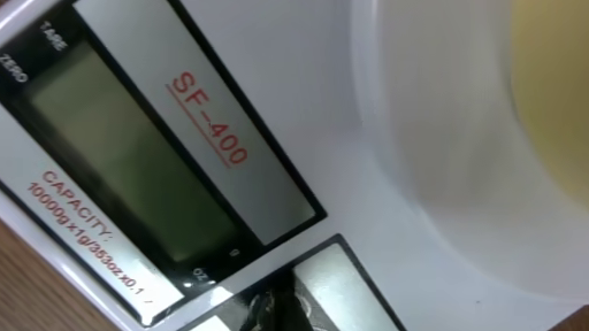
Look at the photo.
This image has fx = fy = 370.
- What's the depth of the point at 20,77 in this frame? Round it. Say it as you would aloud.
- Seven centimetres.
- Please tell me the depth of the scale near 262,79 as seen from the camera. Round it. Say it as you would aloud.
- Eight centimetres.
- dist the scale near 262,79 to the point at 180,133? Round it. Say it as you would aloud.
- Two centimetres.
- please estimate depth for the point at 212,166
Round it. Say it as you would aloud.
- Eight centimetres.
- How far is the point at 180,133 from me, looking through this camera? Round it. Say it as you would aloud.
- Eight centimetres.
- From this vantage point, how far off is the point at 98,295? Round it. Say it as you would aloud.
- Nine centimetres.
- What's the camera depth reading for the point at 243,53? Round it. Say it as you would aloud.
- Eight centimetres.
